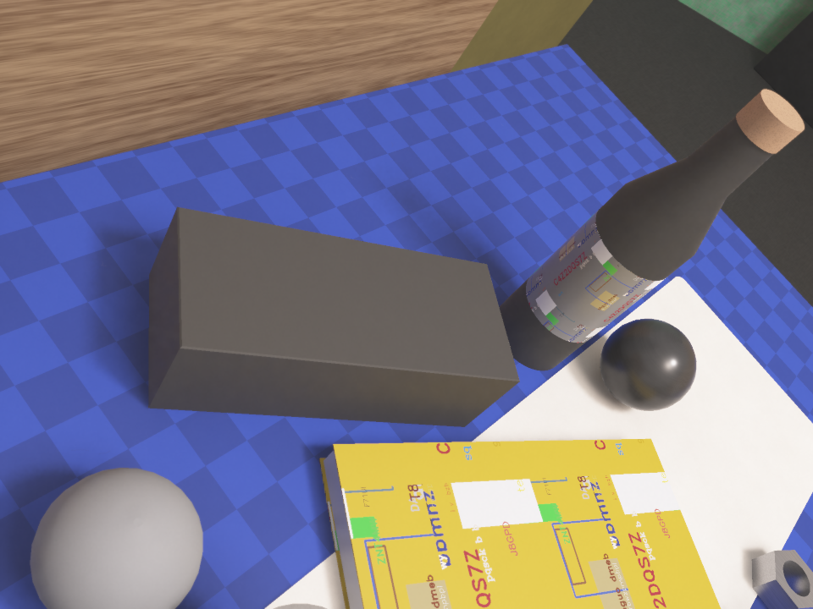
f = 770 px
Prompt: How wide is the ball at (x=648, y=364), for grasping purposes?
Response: 6 cm

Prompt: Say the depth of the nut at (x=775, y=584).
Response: 52 cm

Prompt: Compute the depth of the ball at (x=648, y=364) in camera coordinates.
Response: 53 cm

